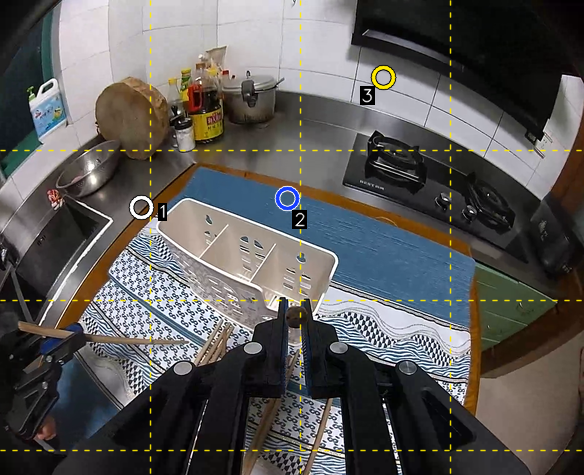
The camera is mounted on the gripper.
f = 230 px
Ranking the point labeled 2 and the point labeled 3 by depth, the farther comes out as the point labeled 3.
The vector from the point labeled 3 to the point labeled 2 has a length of 69.9 cm.
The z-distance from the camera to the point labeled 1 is 46.9 cm.
